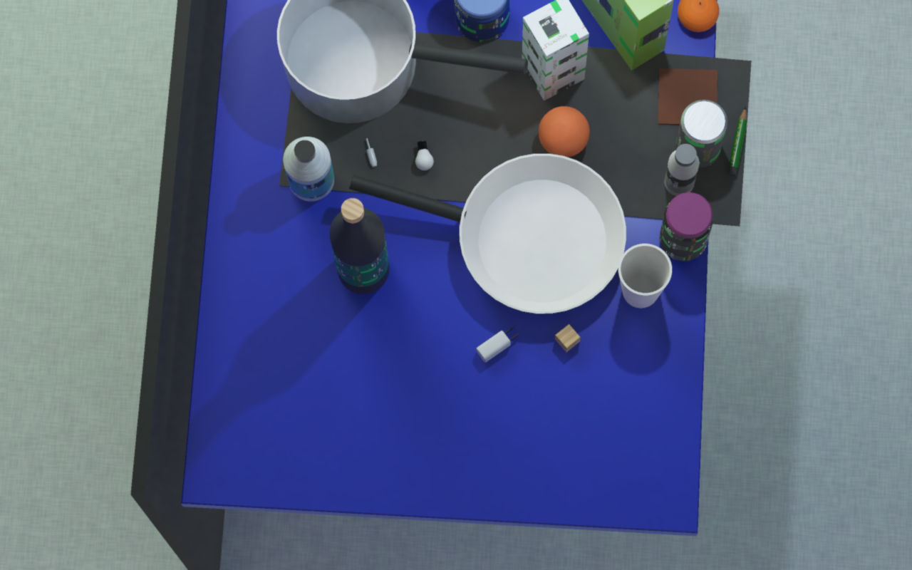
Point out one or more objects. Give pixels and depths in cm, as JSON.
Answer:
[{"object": "tile", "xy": [683, 91], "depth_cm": 377.5}, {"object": "bulb", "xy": [423, 157], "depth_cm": 373.1}]

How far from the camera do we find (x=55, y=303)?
4.594 meters

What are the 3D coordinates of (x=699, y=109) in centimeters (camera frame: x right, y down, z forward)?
(34.7, -25.0, 364.3)

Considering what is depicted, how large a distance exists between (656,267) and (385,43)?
53.4 centimetres

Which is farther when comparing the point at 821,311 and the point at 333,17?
the point at 821,311

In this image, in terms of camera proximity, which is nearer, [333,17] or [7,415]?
[333,17]

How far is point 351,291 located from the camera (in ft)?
12.169

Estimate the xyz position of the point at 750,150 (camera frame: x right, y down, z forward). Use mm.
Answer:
(536, -244, 4650)

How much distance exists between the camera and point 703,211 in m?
3.598

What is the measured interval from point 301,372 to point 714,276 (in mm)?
1149

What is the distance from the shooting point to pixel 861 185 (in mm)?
4630

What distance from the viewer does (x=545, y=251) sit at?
371.4 centimetres

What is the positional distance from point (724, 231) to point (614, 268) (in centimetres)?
98.3

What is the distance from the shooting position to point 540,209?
3.731 metres

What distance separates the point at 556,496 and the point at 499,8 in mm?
710

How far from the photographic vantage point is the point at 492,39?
12.453 feet

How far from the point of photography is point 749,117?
15.309 feet
